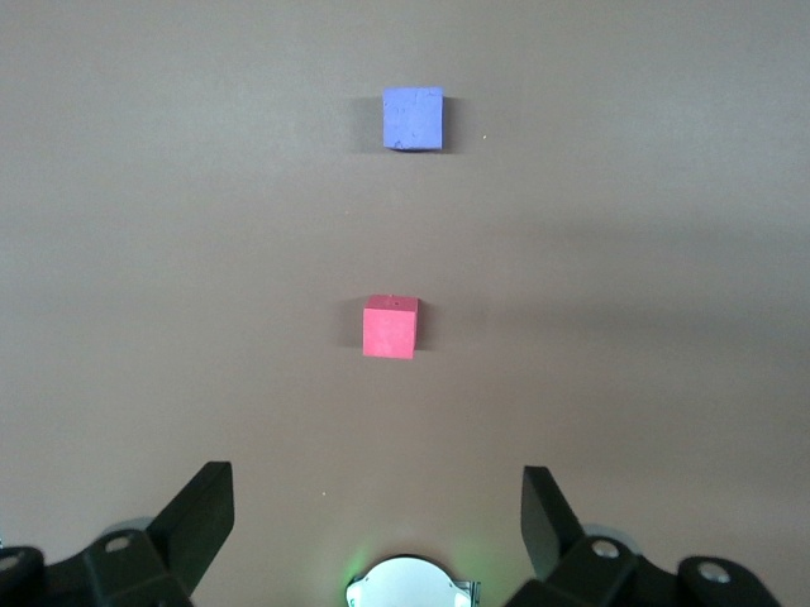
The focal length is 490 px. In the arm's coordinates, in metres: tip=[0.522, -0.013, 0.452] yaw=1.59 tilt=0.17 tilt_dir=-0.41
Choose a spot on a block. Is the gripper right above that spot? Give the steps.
Block: pixel (411, 110)
Spot straight below the gripper: (426, 270)
Error right in the image ≈ -0.010 m
Error up in the image ≈ 0.178 m
Image right, in the arm's axes = (cos(yaw), sin(yaw)) = (cos(1.59), sin(1.59)) = (-0.019, 1.000)
Image up, in the arm's axes = (-sin(yaw), cos(yaw)) = (-1.000, -0.019)
Move = error right × image right + error up × image up = -0.010 × (-0.019, 1.000) + 0.178 × (-1.000, -0.019) = (-0.178, -0.013) m
Goal = tip + move = (0.522, -0.013) + (-0.178, -0.013) = (0.344, -0.026) m
Length of the move = √((-0.178)² + (-0.013)²) = 0.178 m
Lined up (within 0.02 m)? 0.178 ≥ 0.02, so no
